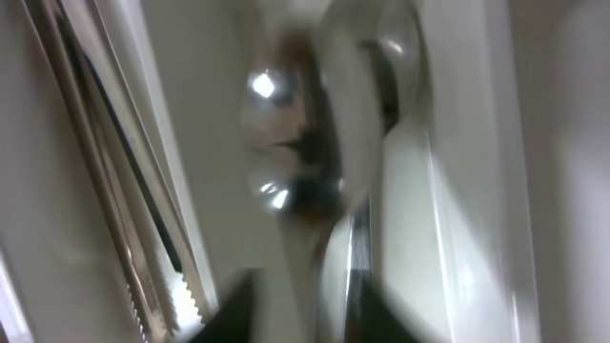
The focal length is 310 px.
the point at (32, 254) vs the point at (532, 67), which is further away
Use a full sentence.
Of the pair the point at (32, 254) and the point at (532, 67), the one farther out is the point at (32, 254).

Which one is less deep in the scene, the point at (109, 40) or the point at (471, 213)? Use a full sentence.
Of the two, the point at (109, 40) and the point at (471, 213), the one nearest the camera is the point at (471, 213).

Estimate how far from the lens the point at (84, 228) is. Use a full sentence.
The depth of the point at (84, 228) is 16.5 cm.

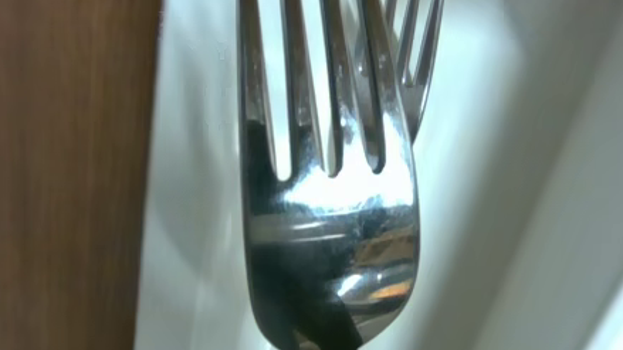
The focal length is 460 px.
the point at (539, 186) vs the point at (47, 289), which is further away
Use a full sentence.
Of the pair the point at (539, 186) and the point at (47, 289), the one farther out is the point at (47, 289).

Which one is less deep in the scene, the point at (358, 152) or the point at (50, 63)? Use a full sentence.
Of the two, the point at (358, 152) and the point at (50, 63), the one nearest the camera is the point at (358, 152).

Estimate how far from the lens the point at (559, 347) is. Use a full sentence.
The depth of the point at (559, 347) is 15.2 cm.

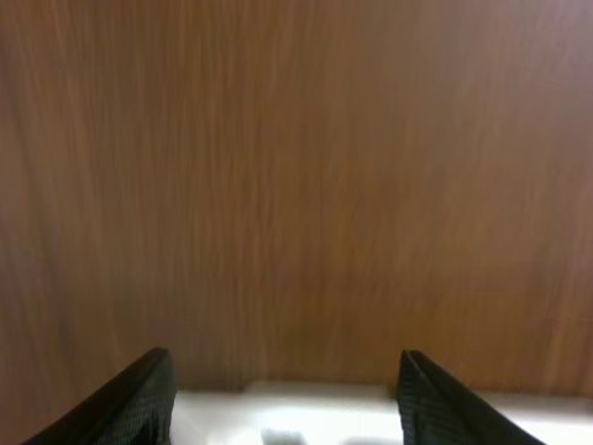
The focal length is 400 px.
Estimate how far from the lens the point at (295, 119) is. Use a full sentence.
The depth of the point at (295, 119) is 19.8 cm.

